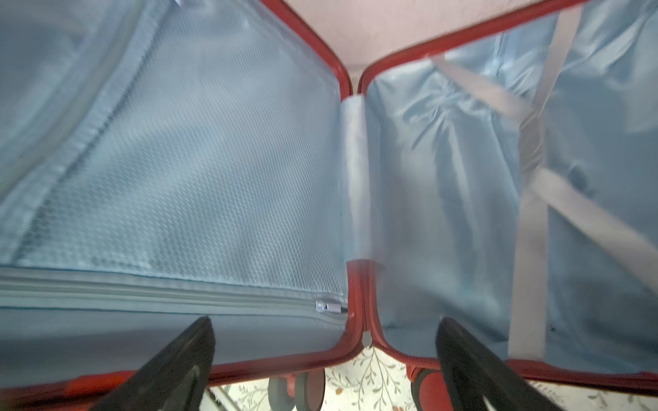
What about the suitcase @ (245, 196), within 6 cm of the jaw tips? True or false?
false
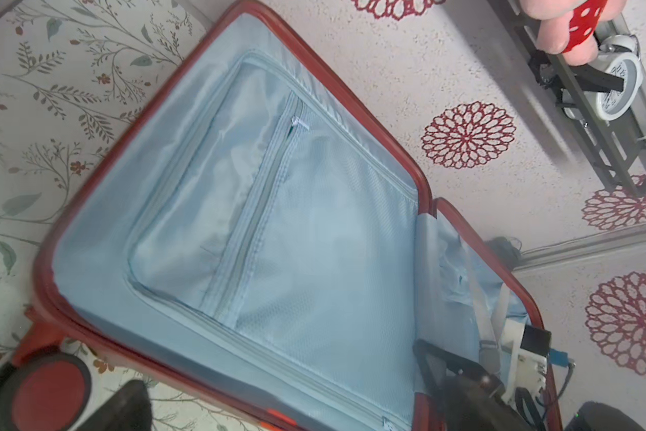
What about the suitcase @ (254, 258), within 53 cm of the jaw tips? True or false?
true
